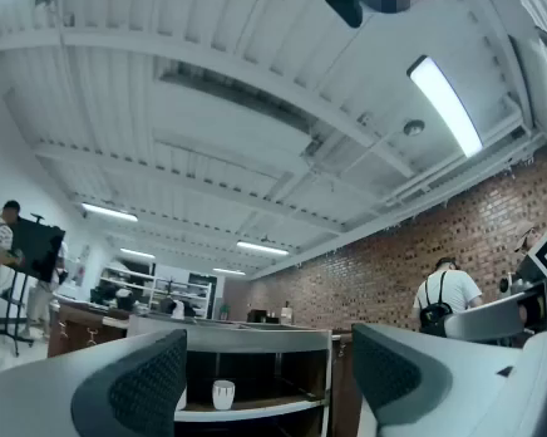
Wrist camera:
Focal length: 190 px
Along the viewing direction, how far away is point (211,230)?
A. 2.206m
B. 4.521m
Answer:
B
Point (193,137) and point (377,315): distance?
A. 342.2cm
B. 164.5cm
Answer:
A
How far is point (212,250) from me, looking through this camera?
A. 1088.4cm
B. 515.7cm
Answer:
B
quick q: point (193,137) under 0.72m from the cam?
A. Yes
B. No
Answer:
B
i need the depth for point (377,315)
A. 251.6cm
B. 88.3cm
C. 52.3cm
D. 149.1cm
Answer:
A
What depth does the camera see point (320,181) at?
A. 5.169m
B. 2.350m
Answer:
B
